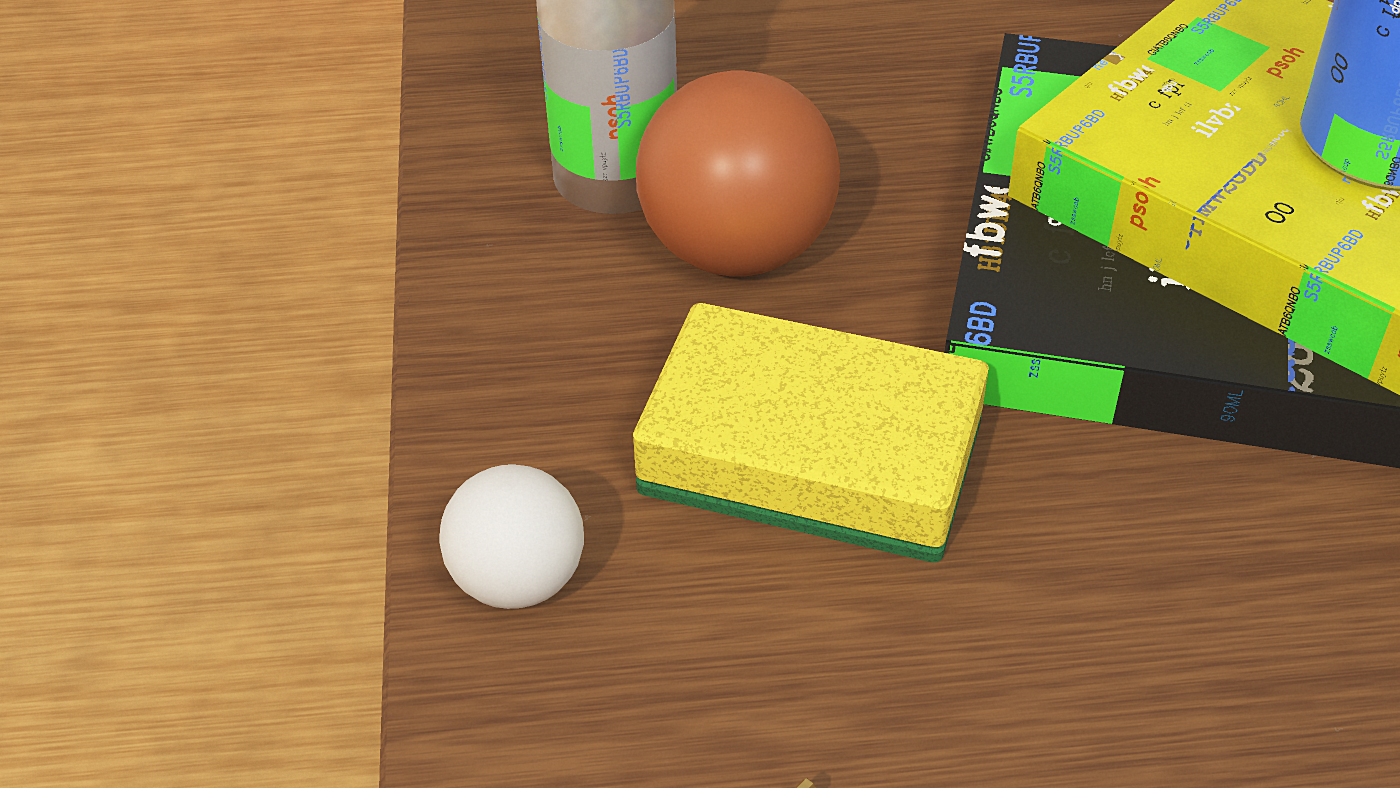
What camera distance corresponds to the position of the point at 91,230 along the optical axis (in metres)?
1.858

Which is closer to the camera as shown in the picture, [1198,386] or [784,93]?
[1198,386]

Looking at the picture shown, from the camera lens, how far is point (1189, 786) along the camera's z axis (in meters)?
0.448

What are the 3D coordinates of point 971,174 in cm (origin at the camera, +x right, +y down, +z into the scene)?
(9.7, -7.8, 62.0)

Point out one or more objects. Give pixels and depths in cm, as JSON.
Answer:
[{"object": "ball", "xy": [737, 173], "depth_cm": 53.7}]

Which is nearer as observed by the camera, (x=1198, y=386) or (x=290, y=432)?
(x=1198, y=386)

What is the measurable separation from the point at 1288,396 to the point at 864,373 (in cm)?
12.4

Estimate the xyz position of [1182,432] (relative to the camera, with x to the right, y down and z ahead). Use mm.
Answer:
(147, 12, 531)

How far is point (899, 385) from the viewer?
0.511 metres

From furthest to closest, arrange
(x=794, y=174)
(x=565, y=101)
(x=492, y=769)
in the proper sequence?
(x=565, y=101) > (x=794, y=174) > (x=492, y=769)

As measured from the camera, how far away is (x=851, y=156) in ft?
2.062

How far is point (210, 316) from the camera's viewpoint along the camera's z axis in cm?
176.3

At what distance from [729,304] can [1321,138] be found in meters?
0.191

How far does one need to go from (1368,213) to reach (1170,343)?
0.070 meters

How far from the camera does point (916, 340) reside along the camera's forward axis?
0.563 m

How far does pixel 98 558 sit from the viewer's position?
154.8 centimetres

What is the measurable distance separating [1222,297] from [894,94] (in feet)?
0.555

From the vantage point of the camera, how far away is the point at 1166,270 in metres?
0.544
